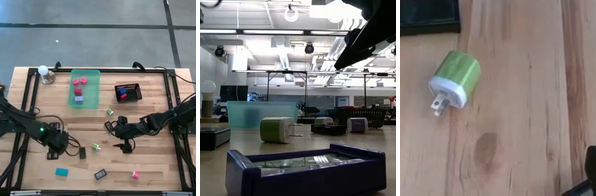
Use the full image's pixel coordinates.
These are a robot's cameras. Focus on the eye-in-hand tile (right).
Prompt: Okay, the green-and-white plug @ (453, 79) versus the black block @ (426, 15): which one's closer to the camera?
Response: green-and-white plug

Prompt: Find out if point (497, 56) is farther than 190 millimeters from the camera
Write 1 for yes and 0 for no.
Response: 1

Prompt: I'd like to know the distance between the green-and-white plug @ (453, 79) and the black block @ (426, 15). [millimetres] Digits only.
Response: 82

Prompt: what's the real distance point (577, 42) to point (572, 176)
[millimetres] Digits only.
Response: 125

Prompt: Estimate depth: point (577, 79). [millimetres] Digits only.
Response: 264

Prompt: Report the depth value at point (427, 76). [millimetres] Digits only.
Response: 255

